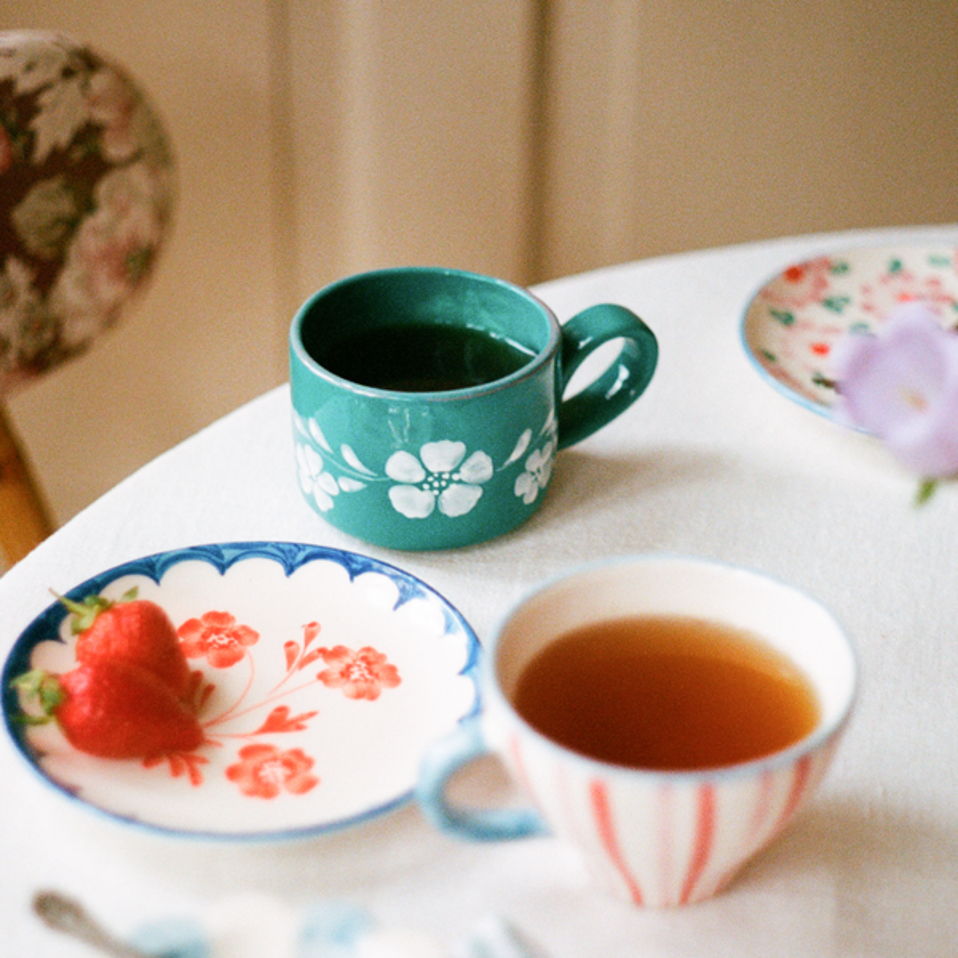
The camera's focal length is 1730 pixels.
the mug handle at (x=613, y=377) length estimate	5.1 centimeters
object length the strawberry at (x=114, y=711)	5.4 centimeters
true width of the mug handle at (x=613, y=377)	3.2 centimeters
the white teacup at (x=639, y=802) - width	11.2 centimeters
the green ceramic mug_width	9.2 centimeters
